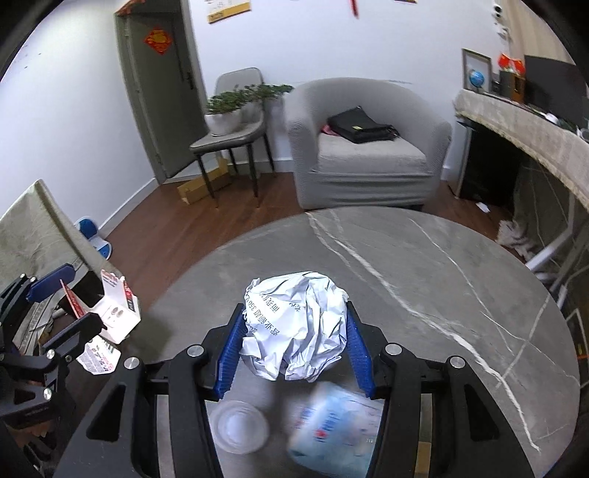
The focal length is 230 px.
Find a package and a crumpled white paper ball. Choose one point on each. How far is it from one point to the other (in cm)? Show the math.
Package: at (118, 313), depth ≈ 14.3 cm
Crumpled white paper ball: at (298, 324), depth ≈ 9.6 cm
Gap across the image ≈ 15.3 cm
Depth gap = 14.3 - 9.6 = 4.7 cm
Distance = sqrt(gap across the image^2 + depth gap^2) = sqrt(15.3^2 + 4.7^2) = 16.0 cm
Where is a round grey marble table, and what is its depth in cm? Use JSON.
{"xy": [405, 265], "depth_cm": 20.7}
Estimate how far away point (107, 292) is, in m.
0.15
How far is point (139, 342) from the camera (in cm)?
17.3
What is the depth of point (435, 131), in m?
0.70
